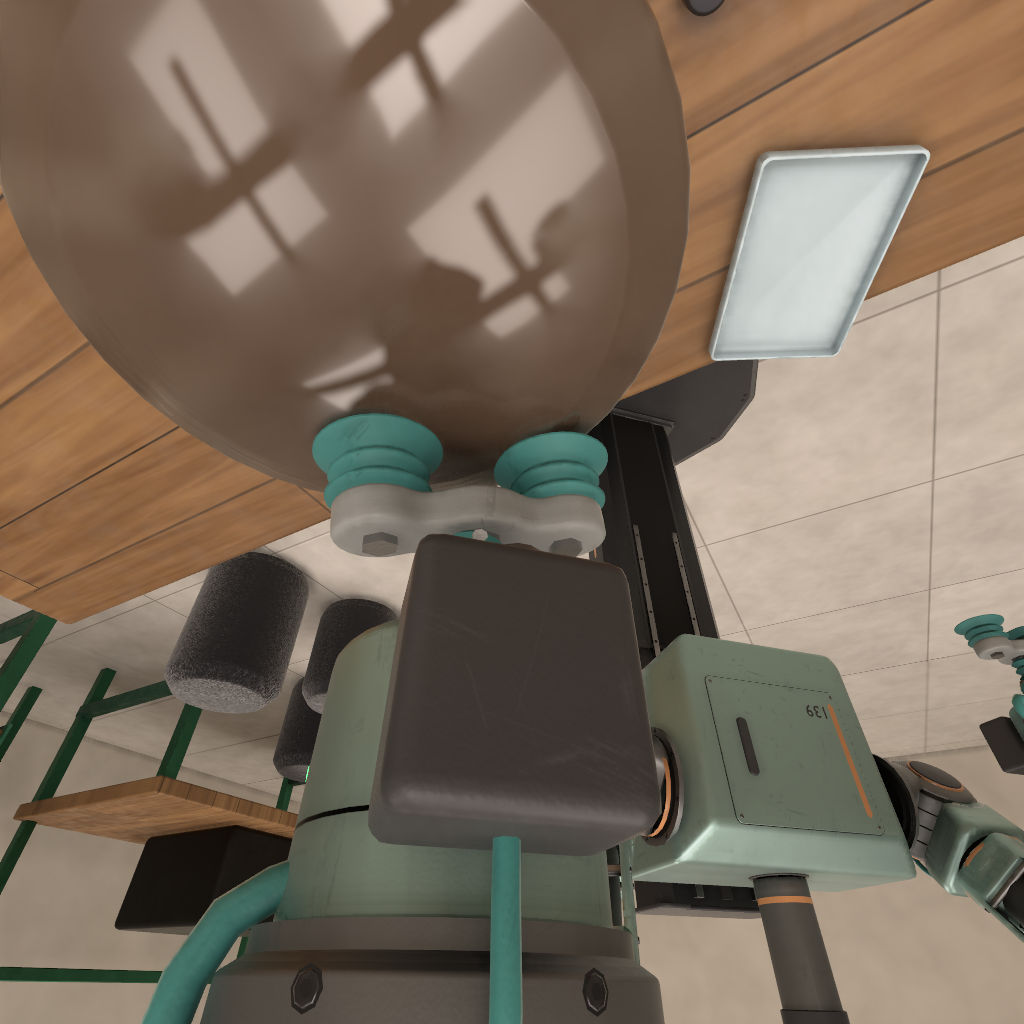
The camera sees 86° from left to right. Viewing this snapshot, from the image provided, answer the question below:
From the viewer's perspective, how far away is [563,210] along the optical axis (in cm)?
10.5

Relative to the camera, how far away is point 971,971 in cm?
342.3

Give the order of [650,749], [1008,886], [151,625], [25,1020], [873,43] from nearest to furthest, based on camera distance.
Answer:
[650,749] < [873,43] < [1008,886] < [151,625] < [25,1020]

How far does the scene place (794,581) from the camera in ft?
7.98

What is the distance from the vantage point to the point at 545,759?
0.198 ft

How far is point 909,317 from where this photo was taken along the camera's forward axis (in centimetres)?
147.4

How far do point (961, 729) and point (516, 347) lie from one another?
5022 mm

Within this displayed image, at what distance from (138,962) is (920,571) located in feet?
18.18

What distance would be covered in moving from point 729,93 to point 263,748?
4.84 meters

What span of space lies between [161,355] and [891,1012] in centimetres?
527.0

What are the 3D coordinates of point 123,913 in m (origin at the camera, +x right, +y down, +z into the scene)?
(-1.900, 1.964, 2.690)

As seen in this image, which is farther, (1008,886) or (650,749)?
(1008,886)

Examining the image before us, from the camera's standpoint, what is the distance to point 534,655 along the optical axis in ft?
0.22

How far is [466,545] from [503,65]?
0.08 meters

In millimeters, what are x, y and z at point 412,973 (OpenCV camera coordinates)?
(-11, 49, 59)

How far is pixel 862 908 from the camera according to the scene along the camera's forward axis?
3825 mm

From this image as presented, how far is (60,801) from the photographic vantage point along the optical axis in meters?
2.56

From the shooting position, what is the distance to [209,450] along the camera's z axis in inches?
29.53

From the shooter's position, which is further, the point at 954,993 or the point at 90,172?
the point at 954,993

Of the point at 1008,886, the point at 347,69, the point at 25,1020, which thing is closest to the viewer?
the point at 347,69

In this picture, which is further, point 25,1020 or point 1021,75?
point 25,1020

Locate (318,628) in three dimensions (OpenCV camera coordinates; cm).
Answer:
(-89.8, 54.1, 255.2)

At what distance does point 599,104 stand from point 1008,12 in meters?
0.56
